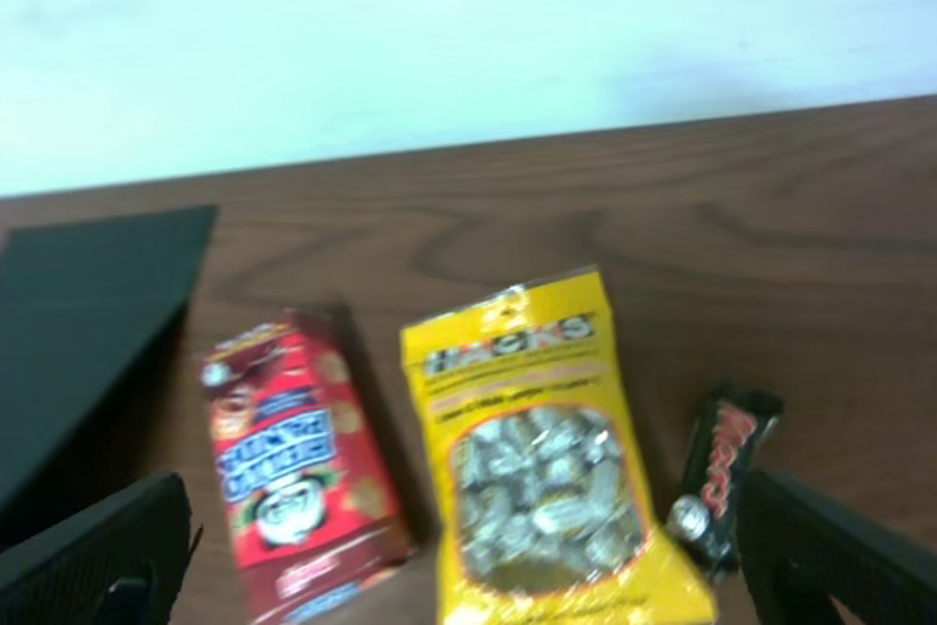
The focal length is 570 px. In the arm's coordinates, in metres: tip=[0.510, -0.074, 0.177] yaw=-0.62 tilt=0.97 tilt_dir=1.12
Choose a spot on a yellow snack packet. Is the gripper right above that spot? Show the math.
Yellow snack packet: at (557, 552)
Spot straight below the gripper: (546, 585)
Error right in the picture: about 0.005 m
Error up in the picture: about 0.011 m
Picture right, in the arm's axes = (cos(yaw), sin(yaw)) = (cos(-0.62), sin(-0.62)) = (0.814, -0.581)
Picture up, in the arm's axes = (-sin(yaw), cos(yaw)) = (0.581, 0.814)
Move = error right * picture right + error up * picture up = 0.005 * (0.814, -0.581) + 0.011 * (0.581, 0.814) = (0.010, 0.006) m
New position = tip + move = (0.510, -0.074) + (0.010, 0.006) = (0.520, -0.068) m
Length of the move = sqrt(0.010^2 + 0.006^2) = 0.012 m
Lined up (within 0.02 m)? 0.012 < 0.02, so yes
